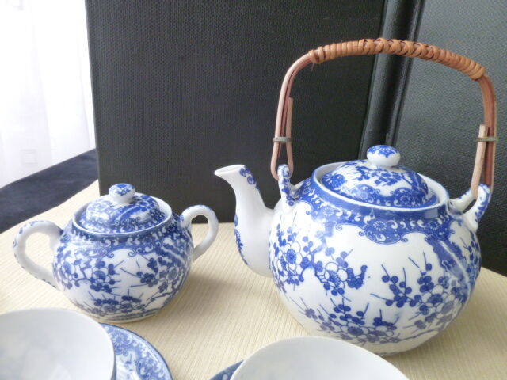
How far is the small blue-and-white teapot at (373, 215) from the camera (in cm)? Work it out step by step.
Edge pixels: (379, 37), (379, 355)
Real size ~ 20.7 cm
Apparent size = 355 - 37 = 318 px
Focal length ~ 370 px
Distance from the camera = focal length * real size / apparent size = 370 * 20.7 / 318 = 24.1 cm
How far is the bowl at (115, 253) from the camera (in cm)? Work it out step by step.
Edge pixels: (12, 242), (213, 242)
Real size ~ 14.4 cm
Apparent size = 213 - 12 = 201 px
Distance from the camera = focal length * real size / apparent size = 370 * 14.4 / 201 = 26.5 cm
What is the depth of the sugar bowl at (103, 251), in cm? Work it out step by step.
Edge pixels: (12, 242), (214, 241)
Real size ~ 14.4 cm
Apparent size = sqrt((214 - 12)**2 + (242 - 241)**2) = 202 px
Distance from the camera = focal length * real size / apparent size = 370 * 14.4 / 202 = 26.4 cm
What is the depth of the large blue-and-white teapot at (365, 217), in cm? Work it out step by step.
Edge pixels: (383, 38), (383, 356)
Real size ~ 20.7 cm
Apparent size = 356 - 38 = 318 px
Distance from the camera = focal length * real size / apparent size = 370 * 20.7 / 318 = 24.1 cm
